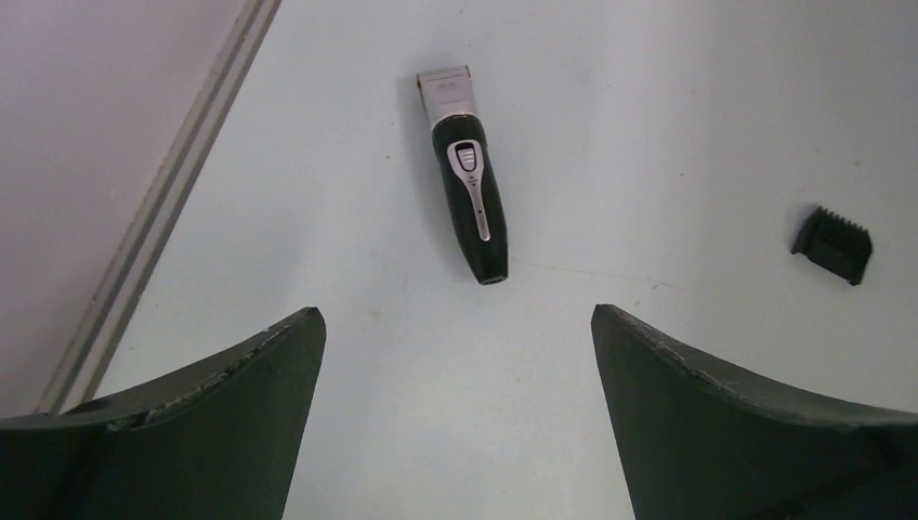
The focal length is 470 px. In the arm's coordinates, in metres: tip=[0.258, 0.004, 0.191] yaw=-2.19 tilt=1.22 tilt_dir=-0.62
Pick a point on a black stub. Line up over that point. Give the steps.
Black stub: at (833, 243)
Where the gripper would land: (459, 379)
Offset right in the picture ≈ 0.282 m
Offset up in the picture ≈ 0.098 m
Picture right, in the arm's axes = (cos(yaw), sin(yaw)) = (cos(-2.19), sin(-2.19)) = (-0.580, -0.814)
Picture up, in the arm's axes = (-sin(yaw), cos(yaw)) = (0.814, -0.580)
Move = offset right * picture right + offset up * picture up = 0.282 * (-0.580, -0.814) + 0.098 * (0.814, -0.580) = (-0.084, -0.286) m
Target = tip + move = (0.258, 0.004) + (-0.084, -0.286) = (0.174, -0.282) m
Length of the move = sqrt((-0.084)^2 + (-0.286)^2) = 0.298 m
Lined up already (within 0.02 m)? 0.298 >= 0.02, so no
